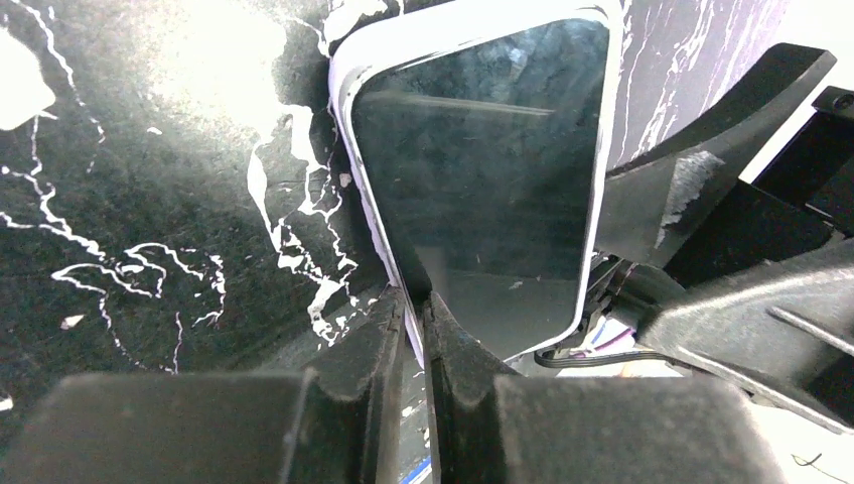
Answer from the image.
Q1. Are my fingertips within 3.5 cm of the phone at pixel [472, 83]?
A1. nope

